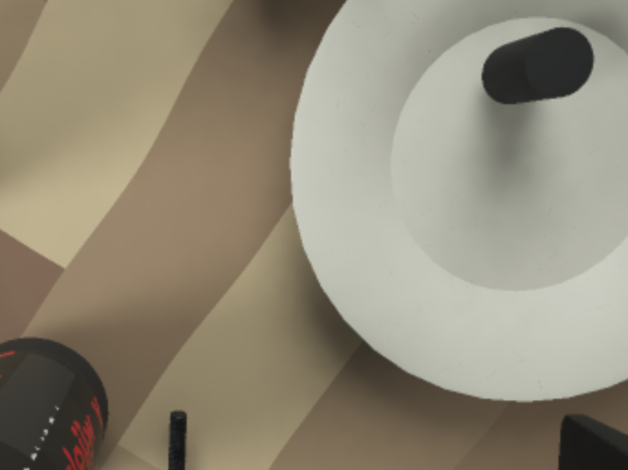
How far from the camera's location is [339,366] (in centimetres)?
22.7

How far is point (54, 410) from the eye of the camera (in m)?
0.163

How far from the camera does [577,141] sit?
0.746 feet

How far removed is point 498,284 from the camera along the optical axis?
22.9cm

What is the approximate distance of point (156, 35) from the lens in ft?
0.659

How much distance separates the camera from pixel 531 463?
0.245 metres
